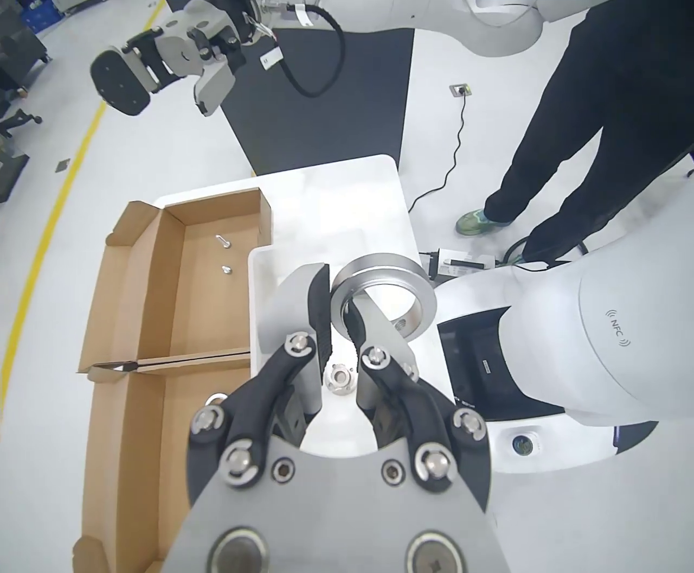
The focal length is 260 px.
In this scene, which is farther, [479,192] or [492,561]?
[479,192]

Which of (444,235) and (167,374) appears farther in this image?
(444,235)

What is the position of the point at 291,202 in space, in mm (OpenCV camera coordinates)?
(-104, -196, 576)

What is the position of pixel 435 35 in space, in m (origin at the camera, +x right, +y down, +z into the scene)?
(0.758, -1.978, 1.881)

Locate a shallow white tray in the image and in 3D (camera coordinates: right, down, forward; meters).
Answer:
[259,281], at (-0.131, -0.014, 0.431)

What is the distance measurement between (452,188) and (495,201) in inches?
12.70

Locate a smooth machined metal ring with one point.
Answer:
[383,296]

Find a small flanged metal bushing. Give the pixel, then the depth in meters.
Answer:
(340,377), 0.415 meters

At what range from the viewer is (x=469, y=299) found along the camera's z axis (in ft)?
2.59

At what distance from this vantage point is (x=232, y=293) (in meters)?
0.51

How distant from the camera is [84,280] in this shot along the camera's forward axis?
1423 mm

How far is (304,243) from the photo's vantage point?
1.406 ft

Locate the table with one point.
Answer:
(347,185)

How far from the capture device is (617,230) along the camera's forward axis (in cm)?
120.3

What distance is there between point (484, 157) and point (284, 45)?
1180 millimetres

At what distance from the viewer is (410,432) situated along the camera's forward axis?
69mm

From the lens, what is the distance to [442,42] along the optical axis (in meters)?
1.84

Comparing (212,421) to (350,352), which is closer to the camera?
(212,421)

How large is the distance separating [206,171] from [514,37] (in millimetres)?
1761

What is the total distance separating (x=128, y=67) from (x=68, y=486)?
169.8 centimetres

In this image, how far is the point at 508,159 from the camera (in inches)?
55.31
